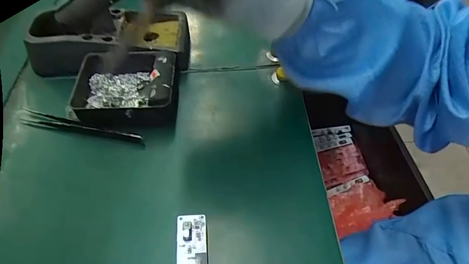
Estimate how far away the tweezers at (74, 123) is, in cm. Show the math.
Edge pixels: (26, 115), (140, 142)
True size across the line of sight: about 11.0 cm
Size in the image = sqrt((140 - 26)^2 + (142 - 115)^2) = 117 px
Focal length: about 360 px
Depth = focal length * true size / size in the image = 360 * 11.0 / 117 = 33.8 cm
